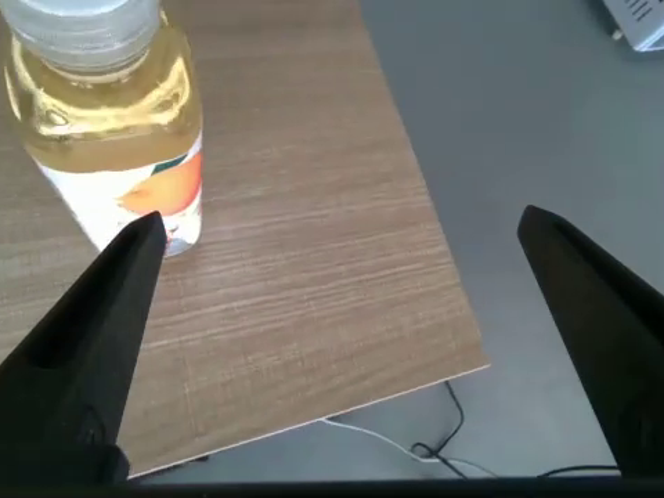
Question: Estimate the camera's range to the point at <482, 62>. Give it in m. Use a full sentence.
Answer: Relative to the camera, the point at <482, 62> sits at a depth of 1.579 metres.

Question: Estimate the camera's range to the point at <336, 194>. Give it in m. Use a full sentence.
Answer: Relative to the camera, the point at <336, 194> sits at a depth of 0.316 metres.

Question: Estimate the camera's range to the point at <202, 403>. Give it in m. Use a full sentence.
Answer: Relative to the camera, the point at <202, 403> sits at a depth of 0.244 metres.

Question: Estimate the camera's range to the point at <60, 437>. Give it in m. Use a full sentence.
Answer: Relative to the camera, the point at <60, 437> sits at a depth of 0.063 metres.

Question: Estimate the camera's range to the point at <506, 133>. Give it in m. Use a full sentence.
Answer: Relative to the camera, the point at <506, 133> sits at a depth of 1.488 metres.

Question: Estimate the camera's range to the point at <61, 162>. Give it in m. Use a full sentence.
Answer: Relative to the camera, the point at <61, 162> sits at a depth of 0.128 metres.

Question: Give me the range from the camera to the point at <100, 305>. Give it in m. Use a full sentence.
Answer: Judging by eye, the point at <100, 305> is 0.081 metres from the camera.

